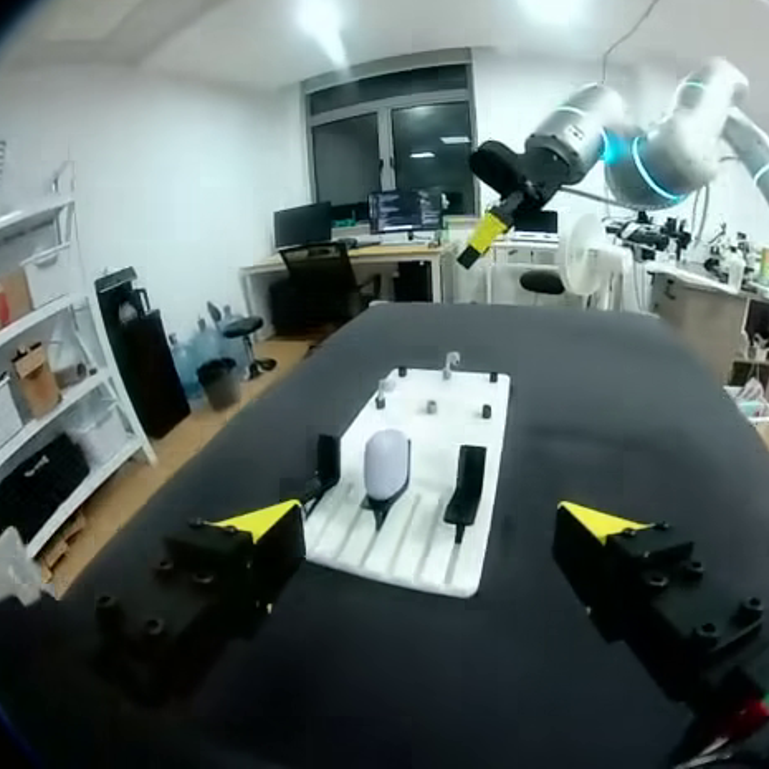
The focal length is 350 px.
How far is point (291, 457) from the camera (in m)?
0.328
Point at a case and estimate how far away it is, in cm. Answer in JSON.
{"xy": [387, 458], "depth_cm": 24.2}
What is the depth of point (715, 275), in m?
1.269
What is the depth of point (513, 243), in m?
2.110
